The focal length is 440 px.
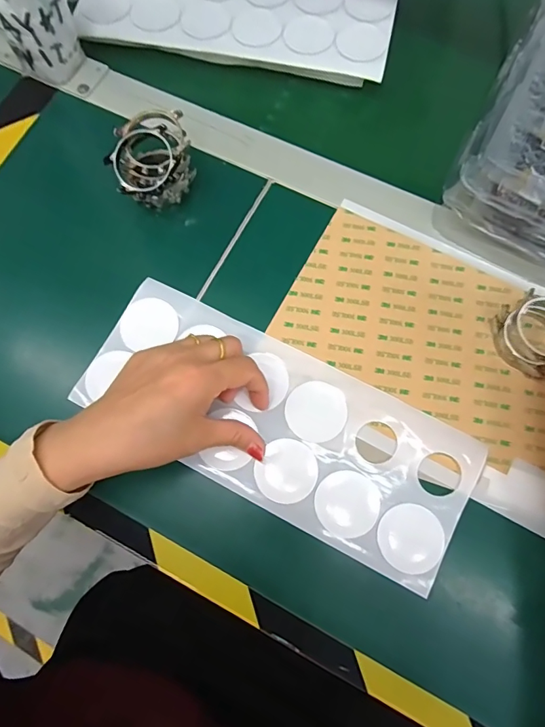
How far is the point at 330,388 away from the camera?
31.4cm

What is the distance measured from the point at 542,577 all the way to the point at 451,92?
588mm

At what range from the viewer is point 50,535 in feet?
3.195

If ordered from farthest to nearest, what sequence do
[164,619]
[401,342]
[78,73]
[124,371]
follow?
1. [78,73]
2. [164,619]
3. [401,342]
4. [124,371]

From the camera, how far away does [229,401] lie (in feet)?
1.019

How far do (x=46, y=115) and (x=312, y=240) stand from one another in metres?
0.268

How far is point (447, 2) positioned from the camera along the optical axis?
535 mm

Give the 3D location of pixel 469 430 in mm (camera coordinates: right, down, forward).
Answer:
(137, 47, 307)

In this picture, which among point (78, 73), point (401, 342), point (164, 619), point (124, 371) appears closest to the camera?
point (124, 371)

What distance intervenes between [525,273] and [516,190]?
0.068 metres

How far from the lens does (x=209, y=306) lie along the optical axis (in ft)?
1.095

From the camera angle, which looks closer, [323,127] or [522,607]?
[522,607]

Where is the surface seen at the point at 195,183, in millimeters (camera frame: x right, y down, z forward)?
(-64, -148, 371)

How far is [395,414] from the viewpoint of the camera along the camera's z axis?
30.6cm

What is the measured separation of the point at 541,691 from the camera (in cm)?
25.8

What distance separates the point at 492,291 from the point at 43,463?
1.082 ft

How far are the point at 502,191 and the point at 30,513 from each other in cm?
38.1

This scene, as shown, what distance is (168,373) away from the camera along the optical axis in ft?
0.860

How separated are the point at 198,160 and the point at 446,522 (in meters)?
0.332

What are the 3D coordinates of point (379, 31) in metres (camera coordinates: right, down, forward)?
(0.095, -0.293, 0.409)

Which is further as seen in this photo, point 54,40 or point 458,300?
point 54,40

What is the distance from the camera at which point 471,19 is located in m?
0.551
